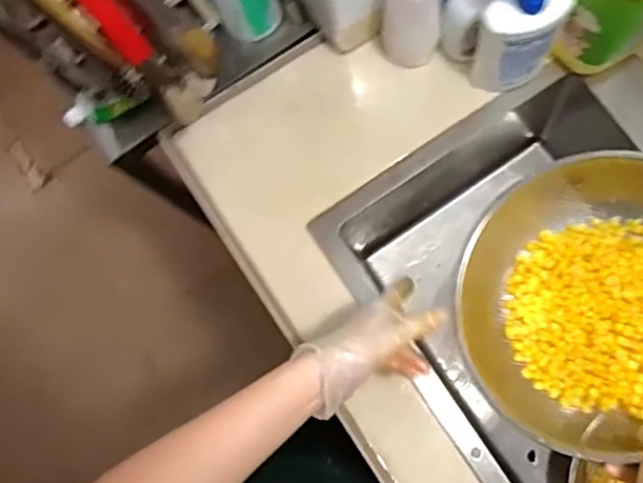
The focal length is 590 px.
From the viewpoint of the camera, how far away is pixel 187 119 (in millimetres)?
670

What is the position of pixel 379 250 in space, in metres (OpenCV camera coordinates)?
(0.093, 0.014, 0.879)

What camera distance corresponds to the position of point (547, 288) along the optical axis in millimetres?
598

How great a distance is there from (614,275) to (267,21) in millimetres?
489

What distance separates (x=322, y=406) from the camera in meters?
0.51

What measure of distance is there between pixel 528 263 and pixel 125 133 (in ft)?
1.65

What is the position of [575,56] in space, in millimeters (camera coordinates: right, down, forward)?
(292, -212, 640)

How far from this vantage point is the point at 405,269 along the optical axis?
87.5cm

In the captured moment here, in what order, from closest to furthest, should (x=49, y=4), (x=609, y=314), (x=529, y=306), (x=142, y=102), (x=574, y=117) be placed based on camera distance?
(x=49, y=4)
(x=609, y=314)
(x=529, y=306)
(x=142, y=102)
(x=574, y=117)

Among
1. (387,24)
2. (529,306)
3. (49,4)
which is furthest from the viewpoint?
(387,24)

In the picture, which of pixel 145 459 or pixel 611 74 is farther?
pixel 611 74

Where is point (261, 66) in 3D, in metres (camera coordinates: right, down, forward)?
(-0.066, -0.212, 0.734)

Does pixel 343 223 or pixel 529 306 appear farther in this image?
pixel 343 223

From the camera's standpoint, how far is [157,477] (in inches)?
17.19

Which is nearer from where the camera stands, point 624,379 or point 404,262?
point 624,379

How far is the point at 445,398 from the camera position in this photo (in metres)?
0.64

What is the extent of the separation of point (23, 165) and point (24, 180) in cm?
3.9

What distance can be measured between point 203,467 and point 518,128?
665 mm

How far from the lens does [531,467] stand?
0.79m

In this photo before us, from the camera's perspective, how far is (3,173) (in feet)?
5.29

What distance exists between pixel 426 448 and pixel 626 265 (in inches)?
11.31

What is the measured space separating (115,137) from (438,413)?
49.0cm

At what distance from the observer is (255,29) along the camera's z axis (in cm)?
70.6
